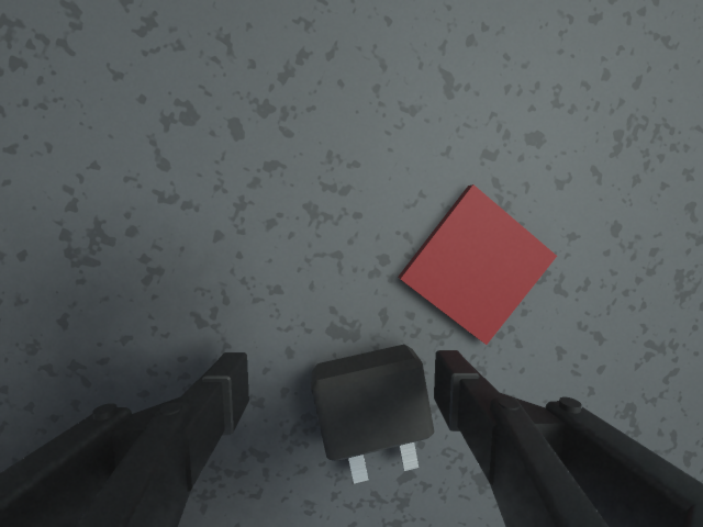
<question>Could you work out the distance between point (335, 145) and the charger at (372, 406)? A rough figure will do.</question>
<answer>104 mm</answer>
<question>So how far away from us is the charger at (372, 406) in this picture? A rough figure will do.</question>
<answer>128 mm</answer>
<question>Camera-to-tile at (477, 265) range? A rough figure will do.</question>
<answer>142 mm</answer>
<question>Depth estimate for point (269, 453), please. A rough figure will do.</question>
<answer>149 mm</answer>
<question>I want to know how far point (312, 287) is from the tile at (477, 265). A rough figure will do.</question>
<answer>70 mm</answer>
<question>Work out how far point (610, 19) is from the camera's viewpoint. A rough figure will do.</question>
<answer>140 mm</answer>
<question>Along the viewing direction, how far away is point (247, 340)? A rough figure will do.</question>
<answer>142 mm</answer>
<question>Need to know the nearer one: point (551, 357) or point (335, 145).</question>
<answer>point (335, 145)</answer>
